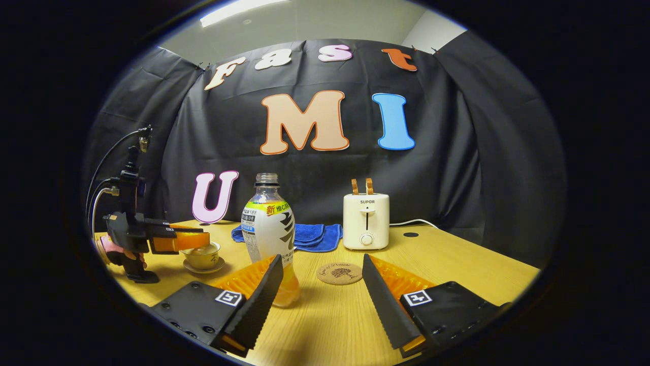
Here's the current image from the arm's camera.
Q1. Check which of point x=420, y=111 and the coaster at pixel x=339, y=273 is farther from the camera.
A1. point x=420, y=111

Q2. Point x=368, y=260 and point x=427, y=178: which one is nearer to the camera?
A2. point x=368, y=260

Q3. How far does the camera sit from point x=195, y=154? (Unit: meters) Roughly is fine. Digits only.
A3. 0.73

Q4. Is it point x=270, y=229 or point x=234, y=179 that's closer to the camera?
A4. point x=270, y=229

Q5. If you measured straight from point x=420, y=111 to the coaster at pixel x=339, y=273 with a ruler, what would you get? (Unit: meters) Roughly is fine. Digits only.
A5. 0.80

